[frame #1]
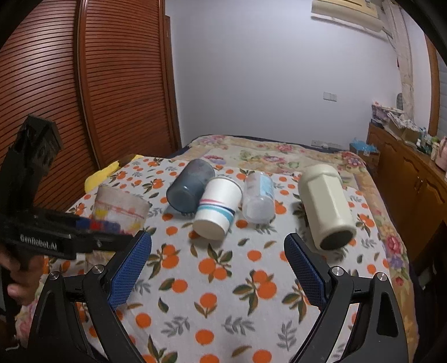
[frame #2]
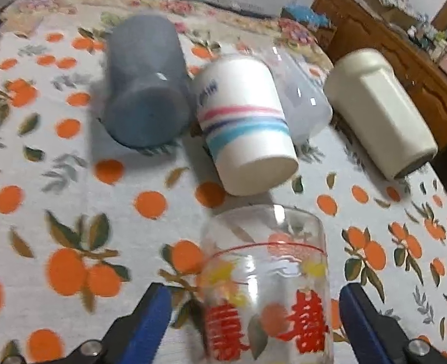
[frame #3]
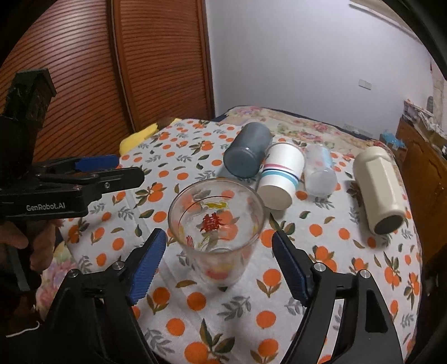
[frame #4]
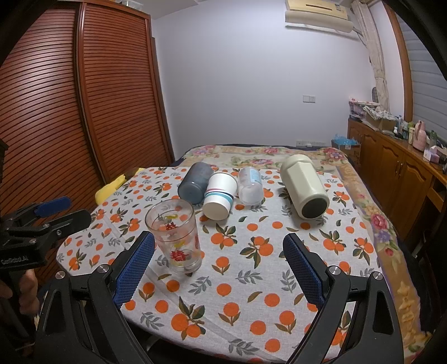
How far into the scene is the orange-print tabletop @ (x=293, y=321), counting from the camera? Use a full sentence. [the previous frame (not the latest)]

From the lens, the orange-print tabletop @ (x=293, y=321) is about 12.6 cm away.

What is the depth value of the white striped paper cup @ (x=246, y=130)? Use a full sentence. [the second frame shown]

From the look of it, the white striped paper cup @ (x=246, y=130) is 18.0 cm from the camera.

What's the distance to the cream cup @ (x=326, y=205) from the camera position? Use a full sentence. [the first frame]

Along the camera's viewing axis, the cream cup @ (x=326, y=205) is 22.9 cm out.

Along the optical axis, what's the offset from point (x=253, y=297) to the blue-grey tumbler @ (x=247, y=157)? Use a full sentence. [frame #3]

The depth of the blue-grey tumbler @ (x=247, y=157) exceeds that of point (x=253, y=297) by 10.8 cm.

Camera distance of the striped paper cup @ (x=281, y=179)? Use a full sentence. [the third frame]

The distance from the camera to the striped paper cup @ (x=281, y=179) comes out to 21.1 cm.

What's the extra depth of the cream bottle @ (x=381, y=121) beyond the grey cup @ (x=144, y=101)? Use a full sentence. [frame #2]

The cream bottle @ (x=381, y=121) is more remote from the camera than the grey cup @ (x=144, y=101) by 9.3 cm.

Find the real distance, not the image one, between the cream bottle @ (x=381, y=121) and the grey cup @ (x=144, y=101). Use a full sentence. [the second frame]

Between the cream bottle @ (x=381, y=121) and the grey cup @ (x=144, y=101), the distance is 22.9 cm.

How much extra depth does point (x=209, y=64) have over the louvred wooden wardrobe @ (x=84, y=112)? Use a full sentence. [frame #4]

Along the optical axis, point (x=209, y=64) is offset behind the louvred wooden wardrobe @ (x=84, y=112) by 119.2 cm.

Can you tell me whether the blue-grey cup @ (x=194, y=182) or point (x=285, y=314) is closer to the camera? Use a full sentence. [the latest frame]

The nearer to the camera, of the blue-grey cup @ (x=194, y=182) and point (x=285, y=314), is point (x=285, y=314).

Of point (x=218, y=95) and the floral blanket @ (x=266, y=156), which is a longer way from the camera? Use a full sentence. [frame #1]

Between point (x=218, y=95) and the floral blanket @ (x=266, y=156), the object deeper in the scene is point (x=218, y=95).

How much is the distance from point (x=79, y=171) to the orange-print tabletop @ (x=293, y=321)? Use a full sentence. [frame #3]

In the real scene, point (x=79, y=171) and the orange-print tabletop @ (x=293, y=321) are separated by 29.7 cm, point to point.

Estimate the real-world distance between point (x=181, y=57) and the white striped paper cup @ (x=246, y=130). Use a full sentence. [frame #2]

Measured in 3D, the distance from point (x=181, y=57) to the white striped paper cup @ (x=246, y=130) is 8.3 cm.

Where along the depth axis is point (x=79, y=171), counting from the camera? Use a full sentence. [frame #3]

The distance from the camera to point (x=79, y=171) comes out to 15.6 cm.

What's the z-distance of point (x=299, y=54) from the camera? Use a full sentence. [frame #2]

Point (x=299, y=54) appears at a camera distance of 113.3 cm.

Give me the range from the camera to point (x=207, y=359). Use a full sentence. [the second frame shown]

The distance from the camera to point (x=207, y=359) is 13.6 cm.

